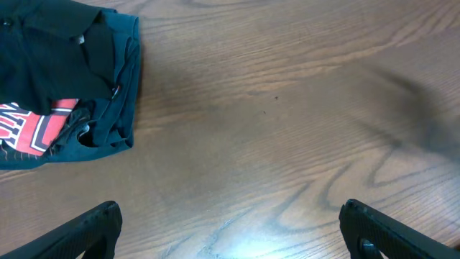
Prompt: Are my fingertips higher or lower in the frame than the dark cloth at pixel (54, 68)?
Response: lower

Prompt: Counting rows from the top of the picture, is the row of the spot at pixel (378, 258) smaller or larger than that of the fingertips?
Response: larger

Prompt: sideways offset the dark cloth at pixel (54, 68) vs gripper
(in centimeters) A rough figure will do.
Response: left 22 centimeters

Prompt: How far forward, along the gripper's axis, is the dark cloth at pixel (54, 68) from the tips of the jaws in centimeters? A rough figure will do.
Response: 23 centimeters

